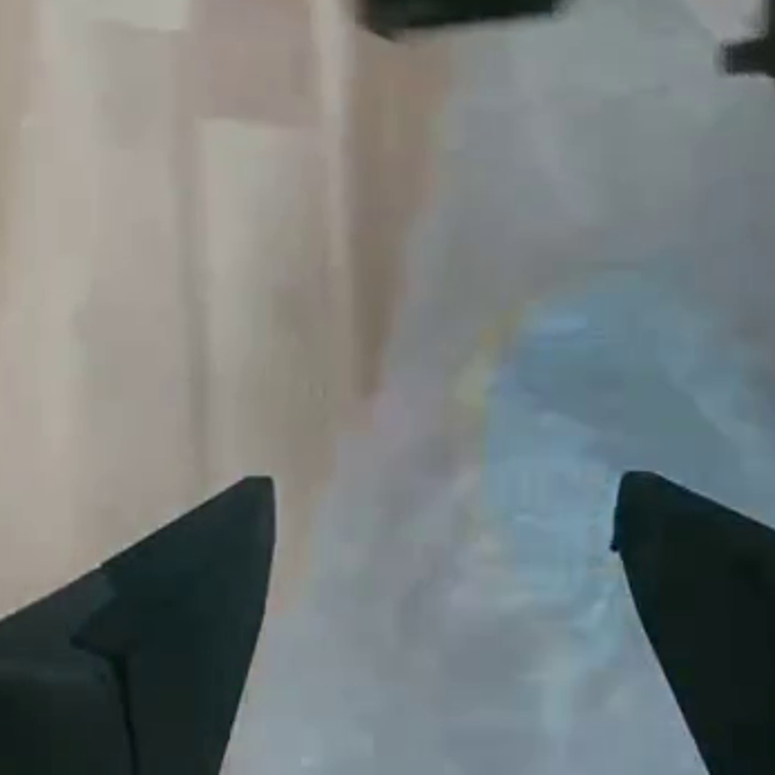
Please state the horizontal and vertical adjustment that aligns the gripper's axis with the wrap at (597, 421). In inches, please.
3.0 to the right and 2.3 down
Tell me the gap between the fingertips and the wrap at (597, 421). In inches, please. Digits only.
7.4
